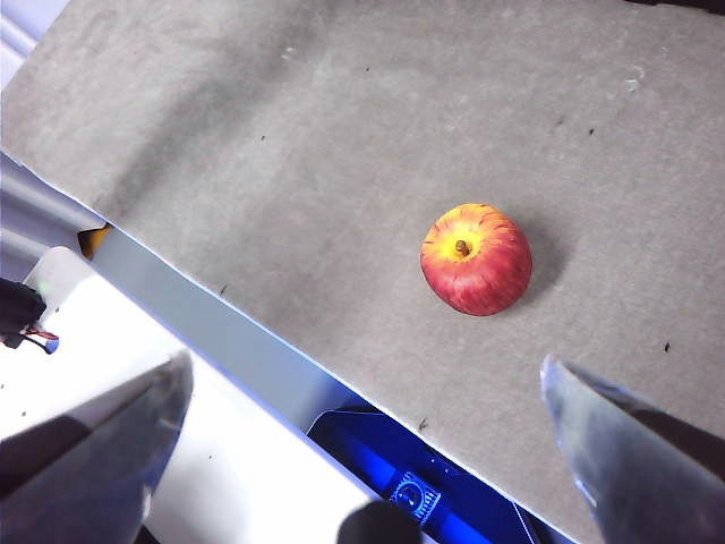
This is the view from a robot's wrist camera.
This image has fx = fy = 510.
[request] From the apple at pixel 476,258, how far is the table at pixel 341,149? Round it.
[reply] ~20 cm
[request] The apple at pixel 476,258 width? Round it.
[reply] ~7 cm
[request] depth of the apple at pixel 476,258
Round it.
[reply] ~31 cm
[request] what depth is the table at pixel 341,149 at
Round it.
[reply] ~46 cm
